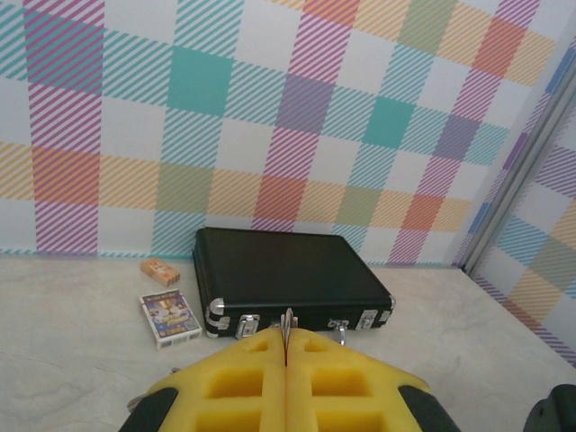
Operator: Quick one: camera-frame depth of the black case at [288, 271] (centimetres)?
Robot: roughly 55.8 cm
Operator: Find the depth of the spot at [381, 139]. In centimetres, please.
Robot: roughly 67.4 cm
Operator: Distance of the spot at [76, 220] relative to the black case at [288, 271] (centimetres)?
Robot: roughly 35.2 cm
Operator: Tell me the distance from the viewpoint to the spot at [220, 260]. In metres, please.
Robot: roughly 0.539 m
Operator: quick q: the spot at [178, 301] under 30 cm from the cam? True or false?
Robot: false
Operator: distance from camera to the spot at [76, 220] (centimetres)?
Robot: roughly 56.6 cm
